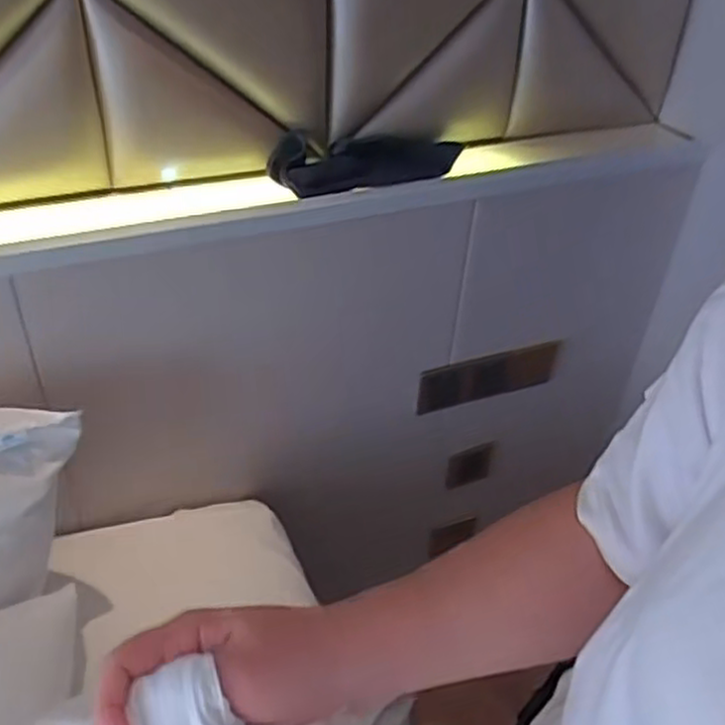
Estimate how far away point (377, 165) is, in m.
0.986
